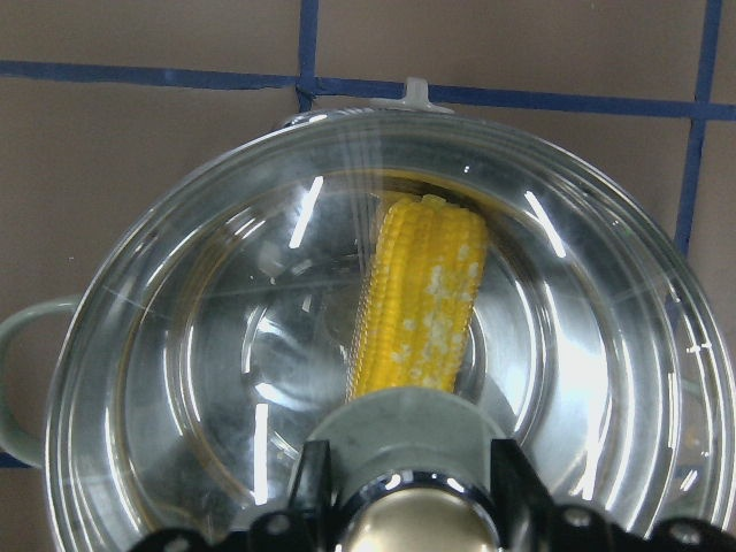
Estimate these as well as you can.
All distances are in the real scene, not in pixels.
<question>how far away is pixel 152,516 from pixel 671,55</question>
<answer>~36.9 centimetres</answer>
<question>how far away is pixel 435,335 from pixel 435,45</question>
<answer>~17.7 centimetres</answer>
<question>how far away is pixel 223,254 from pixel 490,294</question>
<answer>~13.2 centimetres</answer>
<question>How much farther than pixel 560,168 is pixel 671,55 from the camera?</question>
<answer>~12.7 centimetres</answer>
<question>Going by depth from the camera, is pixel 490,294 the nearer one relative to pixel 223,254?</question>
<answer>no</answer>
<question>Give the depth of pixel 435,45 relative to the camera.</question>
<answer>~31.3 centimetres</answer>
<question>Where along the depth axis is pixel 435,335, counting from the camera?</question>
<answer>~24.0 centimetres</answer>
